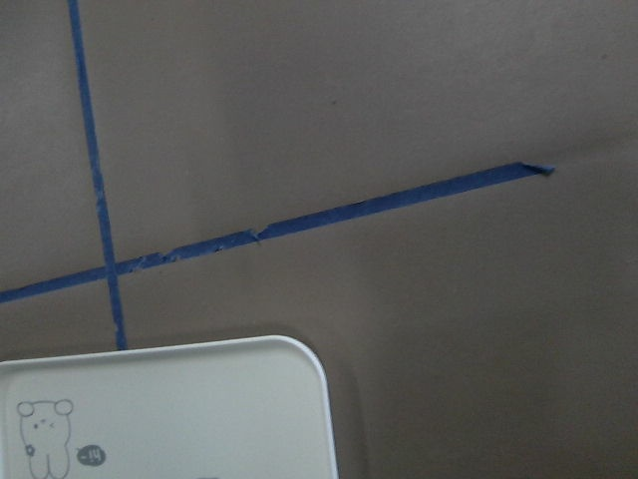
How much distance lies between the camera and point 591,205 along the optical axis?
26.5cm

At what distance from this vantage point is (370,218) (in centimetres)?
30.4

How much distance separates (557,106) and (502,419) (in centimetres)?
18.9

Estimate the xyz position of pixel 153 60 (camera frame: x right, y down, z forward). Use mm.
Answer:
(-132, -140, 363)

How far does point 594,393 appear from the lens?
260mm

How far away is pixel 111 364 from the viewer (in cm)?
35.9

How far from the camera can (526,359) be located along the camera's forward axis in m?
0.272

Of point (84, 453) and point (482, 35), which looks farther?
point (84, 453)

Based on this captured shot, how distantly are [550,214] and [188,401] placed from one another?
0.275m

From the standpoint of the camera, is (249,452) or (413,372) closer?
(413,372)

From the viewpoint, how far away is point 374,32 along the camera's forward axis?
1.014 ft

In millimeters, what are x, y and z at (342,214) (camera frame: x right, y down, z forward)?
(15, -16, 310)

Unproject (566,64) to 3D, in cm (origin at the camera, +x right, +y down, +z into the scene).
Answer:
(14.6, -10.3, 27.2)

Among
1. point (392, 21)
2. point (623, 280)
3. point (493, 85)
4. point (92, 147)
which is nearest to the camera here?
point (623, 280)

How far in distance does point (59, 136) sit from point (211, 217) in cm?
16.5

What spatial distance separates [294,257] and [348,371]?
0.276ft

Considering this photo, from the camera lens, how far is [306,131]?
0.321 meters

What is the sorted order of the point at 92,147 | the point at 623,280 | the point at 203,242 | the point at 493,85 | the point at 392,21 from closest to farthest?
the point at 623,280 → the point at 493,85 → the point at 392,21 → the point at 203,242 → the point at 92,147

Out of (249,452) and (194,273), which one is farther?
(194,273)

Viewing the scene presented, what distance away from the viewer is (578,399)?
0.263 metres

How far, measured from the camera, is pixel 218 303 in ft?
1.101

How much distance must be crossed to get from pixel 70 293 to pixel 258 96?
224 mm

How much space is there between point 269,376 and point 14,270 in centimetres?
25.4
